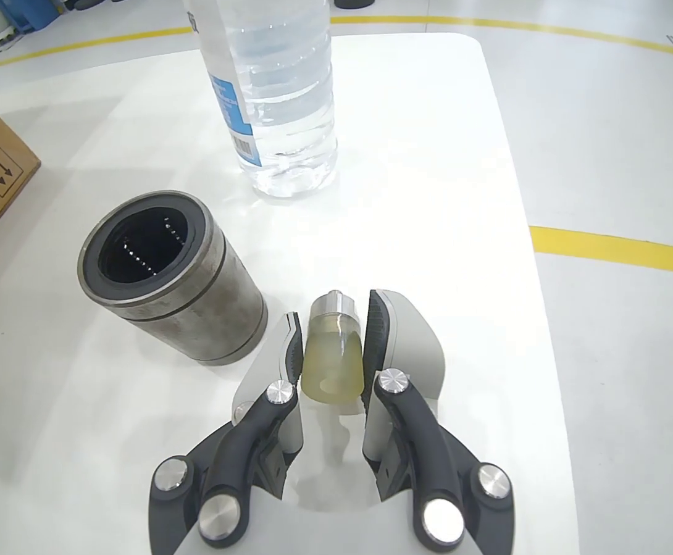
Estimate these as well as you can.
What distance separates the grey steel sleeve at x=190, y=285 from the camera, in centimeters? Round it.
11 cm
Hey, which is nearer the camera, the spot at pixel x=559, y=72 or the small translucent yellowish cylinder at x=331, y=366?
the small translucent yellowish cylinder at x=331, y=366
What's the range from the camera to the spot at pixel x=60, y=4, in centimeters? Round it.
242 cm
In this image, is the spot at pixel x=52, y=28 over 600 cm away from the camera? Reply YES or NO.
NO
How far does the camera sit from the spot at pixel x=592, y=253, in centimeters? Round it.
92 cm
